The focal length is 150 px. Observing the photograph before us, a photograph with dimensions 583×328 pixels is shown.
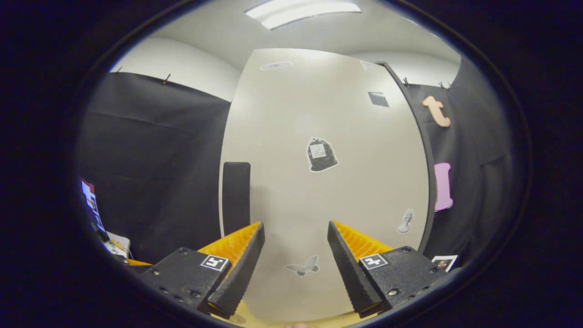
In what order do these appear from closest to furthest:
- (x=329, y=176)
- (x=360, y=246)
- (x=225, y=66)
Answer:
(x=360, y=246) → (x=329, y=176) → (x=225, y=66)

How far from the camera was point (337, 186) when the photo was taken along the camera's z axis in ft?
0.666

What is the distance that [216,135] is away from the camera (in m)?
0.996

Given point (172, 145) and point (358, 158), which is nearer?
point (358, 158)

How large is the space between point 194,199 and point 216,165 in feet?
0.987

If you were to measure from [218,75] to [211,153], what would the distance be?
109.5 cm

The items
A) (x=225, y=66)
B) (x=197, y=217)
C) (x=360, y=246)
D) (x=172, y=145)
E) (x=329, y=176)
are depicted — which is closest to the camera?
(x=360, y=246)

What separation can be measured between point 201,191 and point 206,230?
0.285 m

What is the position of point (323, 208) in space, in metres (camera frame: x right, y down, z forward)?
(0.043, 0.065, 0.197)

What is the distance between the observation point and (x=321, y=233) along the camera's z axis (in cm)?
18.8

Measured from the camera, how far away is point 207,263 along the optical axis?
0.192 feet

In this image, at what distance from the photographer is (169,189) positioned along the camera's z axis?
0.754 meters

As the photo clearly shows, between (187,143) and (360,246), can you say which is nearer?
(360,246)

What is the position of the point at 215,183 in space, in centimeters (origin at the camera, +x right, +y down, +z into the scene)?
(-48.7, 11.6, 83.3)

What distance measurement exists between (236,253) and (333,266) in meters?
0.168

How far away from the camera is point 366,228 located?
0.183 m

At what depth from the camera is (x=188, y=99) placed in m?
0.667

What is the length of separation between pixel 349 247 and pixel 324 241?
0.352 ft

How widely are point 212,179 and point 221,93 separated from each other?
102.1 cm

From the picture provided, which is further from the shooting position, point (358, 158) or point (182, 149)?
point (182, 149)

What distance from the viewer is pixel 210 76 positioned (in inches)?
42.24

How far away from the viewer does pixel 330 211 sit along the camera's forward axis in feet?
0.639

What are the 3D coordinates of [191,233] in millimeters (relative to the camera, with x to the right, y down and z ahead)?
(-612, 458, 650)
